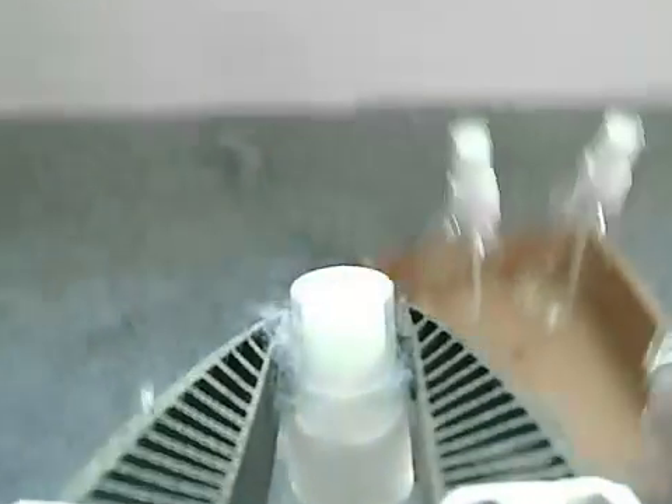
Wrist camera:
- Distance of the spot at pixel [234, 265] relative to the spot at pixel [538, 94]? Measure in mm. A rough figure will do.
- 300 mm
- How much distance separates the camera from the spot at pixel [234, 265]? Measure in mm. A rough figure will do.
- 419 mm
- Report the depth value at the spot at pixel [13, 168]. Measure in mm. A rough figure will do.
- 465 mm
